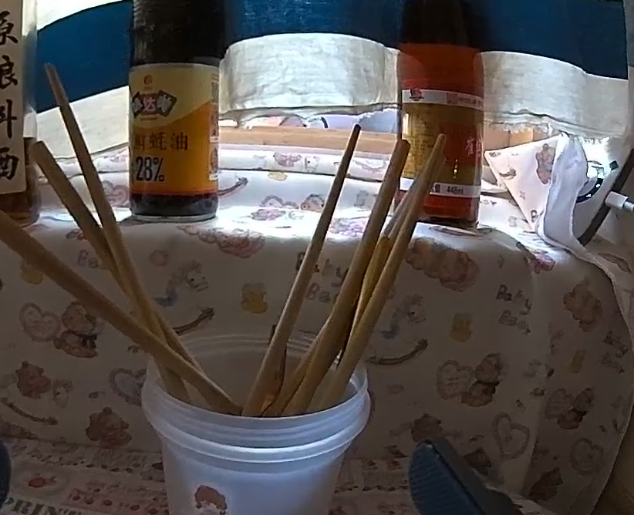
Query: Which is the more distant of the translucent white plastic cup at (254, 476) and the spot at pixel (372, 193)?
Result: spot at pixel (372, 193)
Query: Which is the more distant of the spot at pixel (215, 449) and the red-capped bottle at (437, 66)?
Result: red-capped bottle at (437, 66)
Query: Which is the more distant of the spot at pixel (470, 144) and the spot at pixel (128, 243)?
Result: spot at pixel (470, 144)
